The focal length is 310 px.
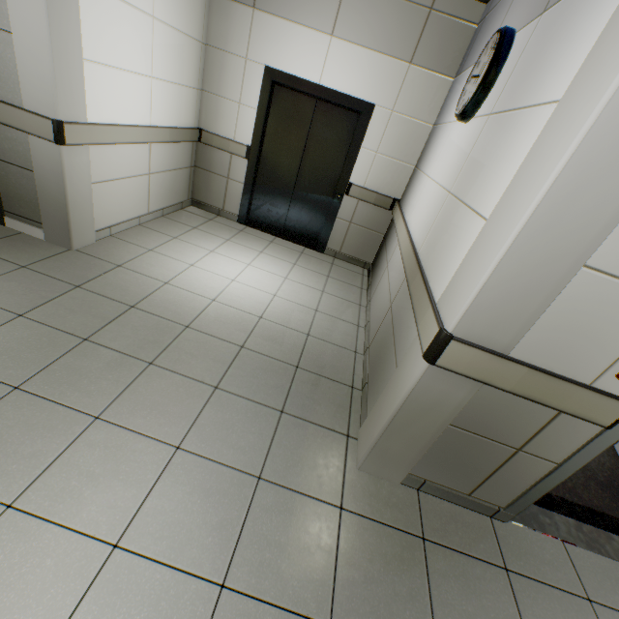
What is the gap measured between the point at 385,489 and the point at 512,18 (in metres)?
3.43

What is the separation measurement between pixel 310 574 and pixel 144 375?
1.54 m

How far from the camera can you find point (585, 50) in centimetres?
118

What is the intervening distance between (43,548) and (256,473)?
0.95 m

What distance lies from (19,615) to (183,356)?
145 cm

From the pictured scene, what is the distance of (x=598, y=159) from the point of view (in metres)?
1.02

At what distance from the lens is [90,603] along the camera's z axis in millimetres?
1200

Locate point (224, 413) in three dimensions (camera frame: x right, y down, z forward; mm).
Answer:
(-564, 693, 2062)

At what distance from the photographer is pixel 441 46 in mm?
3588

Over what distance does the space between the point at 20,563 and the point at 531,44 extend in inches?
138

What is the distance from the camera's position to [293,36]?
3787 mm

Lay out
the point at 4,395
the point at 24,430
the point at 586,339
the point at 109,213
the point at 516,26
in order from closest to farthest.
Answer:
the point at 586,339
the point at 24,430
the point at 4,395
the point at 516,26
the point at 109,213

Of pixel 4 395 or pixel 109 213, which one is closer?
pixel 4 395

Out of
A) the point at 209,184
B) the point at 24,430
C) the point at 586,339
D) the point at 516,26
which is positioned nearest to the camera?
the point at 586,339

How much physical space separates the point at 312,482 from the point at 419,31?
15.5 feet

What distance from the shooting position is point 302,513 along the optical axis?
5.56 feet

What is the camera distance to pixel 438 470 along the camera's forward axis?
75.5 inches

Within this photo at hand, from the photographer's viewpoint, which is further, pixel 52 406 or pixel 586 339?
pixel 52 406

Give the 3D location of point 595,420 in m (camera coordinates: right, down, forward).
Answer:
(1.36, 0.53, 1.48)

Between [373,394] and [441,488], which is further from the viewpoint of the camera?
[373,394]

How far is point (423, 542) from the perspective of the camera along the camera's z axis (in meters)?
1.76

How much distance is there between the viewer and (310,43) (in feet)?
12.4

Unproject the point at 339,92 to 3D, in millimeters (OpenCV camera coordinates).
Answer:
(388, -2768, 3945)
